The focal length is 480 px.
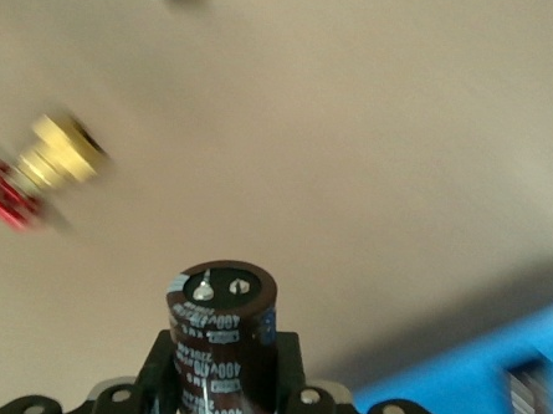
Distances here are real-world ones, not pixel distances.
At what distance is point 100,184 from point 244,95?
12.0 cm

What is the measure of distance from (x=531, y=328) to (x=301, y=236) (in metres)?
0.144

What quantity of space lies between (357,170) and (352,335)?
0.118 metres

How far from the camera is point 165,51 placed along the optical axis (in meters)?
0.286

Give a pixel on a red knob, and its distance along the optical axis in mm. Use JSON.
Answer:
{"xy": [8, 195], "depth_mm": 304}

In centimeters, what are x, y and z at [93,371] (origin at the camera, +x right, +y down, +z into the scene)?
(-14.8, 13.3, 38.6)

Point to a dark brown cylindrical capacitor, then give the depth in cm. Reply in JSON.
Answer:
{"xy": [220, 352], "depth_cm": 12.7}

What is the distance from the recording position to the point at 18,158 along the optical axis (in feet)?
1.074

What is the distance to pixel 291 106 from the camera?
0.287 meters

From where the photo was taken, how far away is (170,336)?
0.152 m

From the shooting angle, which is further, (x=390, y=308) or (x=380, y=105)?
(x=390, y=308)

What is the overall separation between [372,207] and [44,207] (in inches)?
8.97

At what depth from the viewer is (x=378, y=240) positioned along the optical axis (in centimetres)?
31.0

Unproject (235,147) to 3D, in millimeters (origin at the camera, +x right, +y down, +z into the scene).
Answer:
(-26, -37, 301)

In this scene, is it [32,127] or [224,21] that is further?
[32,127]

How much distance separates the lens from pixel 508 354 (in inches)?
11.37

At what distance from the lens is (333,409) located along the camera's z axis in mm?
115

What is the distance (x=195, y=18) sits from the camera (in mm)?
276
